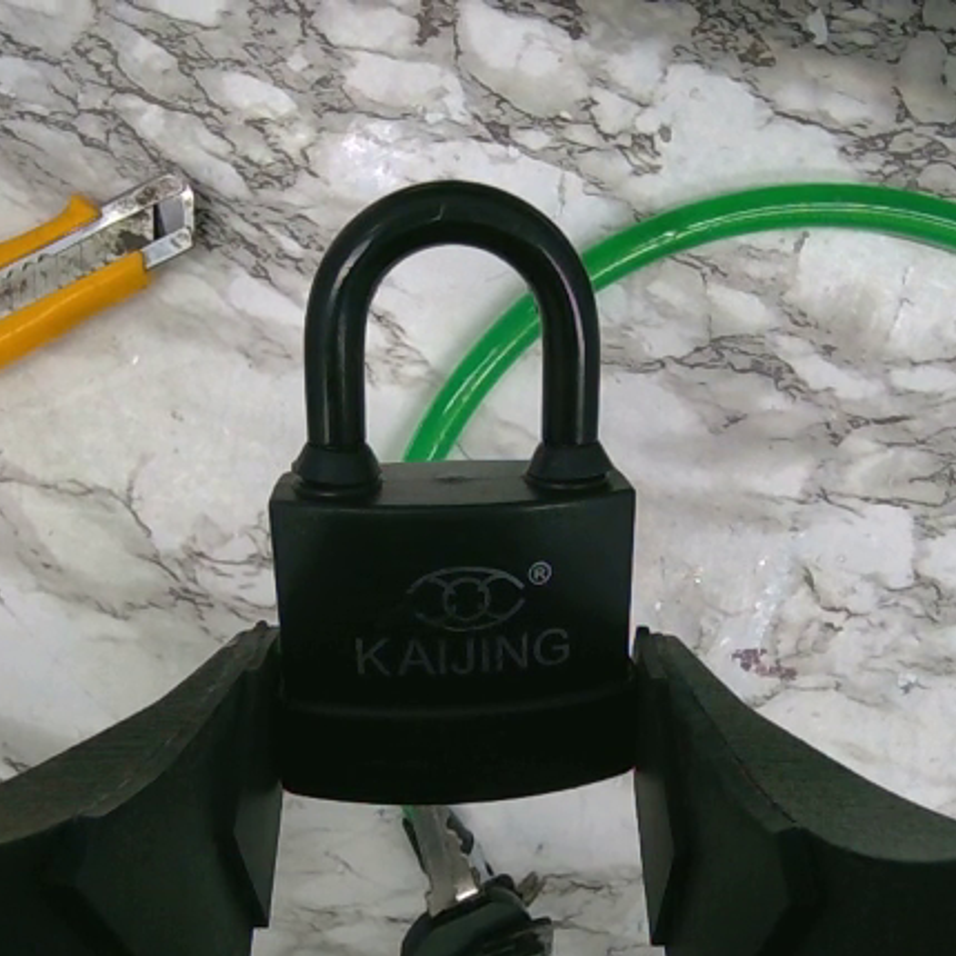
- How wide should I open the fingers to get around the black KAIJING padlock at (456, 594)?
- The black KAIJING padlock at (456, 594): about 0.05 m.
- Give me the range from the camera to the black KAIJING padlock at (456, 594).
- The depth is 0.12 m.
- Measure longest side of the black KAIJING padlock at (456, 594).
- around 0.09 m
